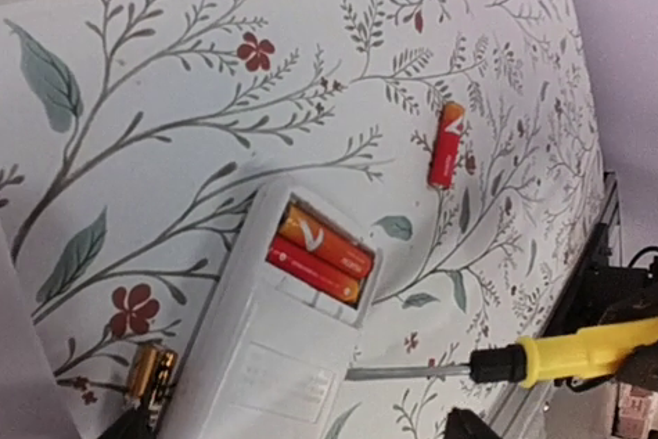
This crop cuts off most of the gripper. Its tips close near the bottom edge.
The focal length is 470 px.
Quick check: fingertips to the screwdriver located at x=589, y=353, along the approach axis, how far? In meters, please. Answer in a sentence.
To be level with the screwdriver located at x=589, y=353, the gripper must still advance 0.04 meters.

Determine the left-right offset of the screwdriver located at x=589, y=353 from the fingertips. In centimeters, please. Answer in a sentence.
Relative to the jaws, the side-to-side position of the screwdriver located at x=589, y=353 is 10 centimeters to the right.

